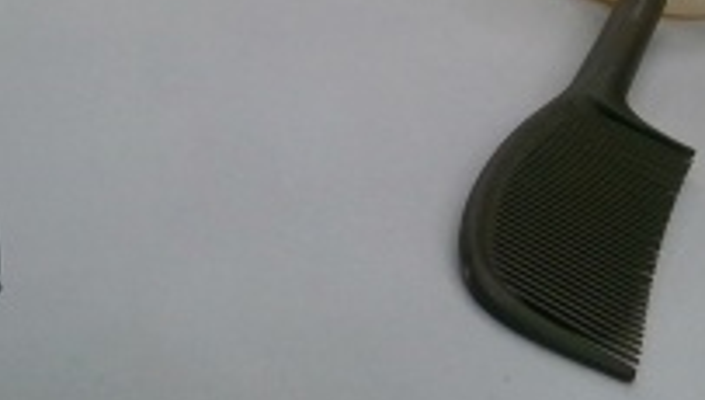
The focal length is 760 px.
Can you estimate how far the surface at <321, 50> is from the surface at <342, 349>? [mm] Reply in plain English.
I get 143 mm.
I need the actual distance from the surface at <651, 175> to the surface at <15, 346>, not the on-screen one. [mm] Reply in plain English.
Straight line: 191 mm.
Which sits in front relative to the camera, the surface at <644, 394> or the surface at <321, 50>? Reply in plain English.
the surface at <644, 394>
